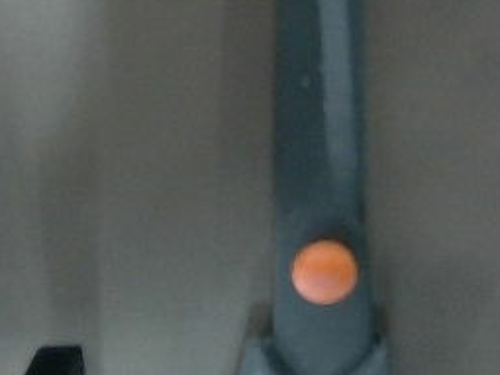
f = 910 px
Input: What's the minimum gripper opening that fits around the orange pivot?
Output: It measures about 10 millimetres.
